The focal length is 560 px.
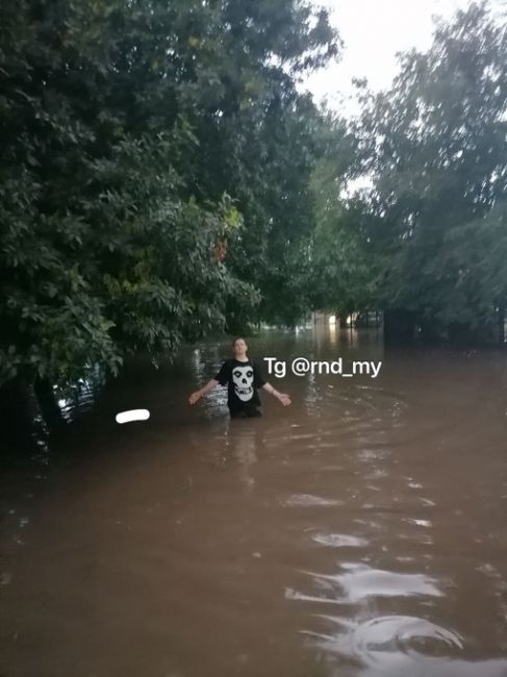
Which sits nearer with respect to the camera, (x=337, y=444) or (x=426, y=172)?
(x=337, y=444)

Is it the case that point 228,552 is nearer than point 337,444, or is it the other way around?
point 228,552

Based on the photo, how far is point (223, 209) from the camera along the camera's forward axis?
741 centimetres

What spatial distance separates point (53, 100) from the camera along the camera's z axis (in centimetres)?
611

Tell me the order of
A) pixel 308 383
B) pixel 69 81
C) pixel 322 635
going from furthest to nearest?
pixel 308 383 → pixel 69 81 → pixel 322 635

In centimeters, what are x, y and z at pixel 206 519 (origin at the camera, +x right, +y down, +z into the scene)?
(-40, 155, 483)

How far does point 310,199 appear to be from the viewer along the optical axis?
52.0 ft

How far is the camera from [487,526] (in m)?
4.47

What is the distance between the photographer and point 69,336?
5.32 m

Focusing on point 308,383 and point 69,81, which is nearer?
point 69,81

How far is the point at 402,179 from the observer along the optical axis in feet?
68.6

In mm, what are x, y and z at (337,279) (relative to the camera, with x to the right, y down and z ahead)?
(2766, -1929, 18469)

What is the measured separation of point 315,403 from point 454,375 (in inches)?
213

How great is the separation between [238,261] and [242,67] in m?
4.43

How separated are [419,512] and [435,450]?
2.16 m

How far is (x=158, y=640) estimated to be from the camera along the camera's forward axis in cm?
308

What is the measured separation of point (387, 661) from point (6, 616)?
2.19 metres

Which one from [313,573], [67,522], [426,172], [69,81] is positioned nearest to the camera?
[313,573]

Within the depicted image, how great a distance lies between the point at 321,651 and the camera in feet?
9.66

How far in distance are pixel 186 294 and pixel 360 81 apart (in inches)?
740

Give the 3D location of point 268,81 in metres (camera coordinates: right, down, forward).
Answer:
(0.28, -4.84, 10.62)

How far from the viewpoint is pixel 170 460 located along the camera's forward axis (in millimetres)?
6691

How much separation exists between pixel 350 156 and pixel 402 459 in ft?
61.4
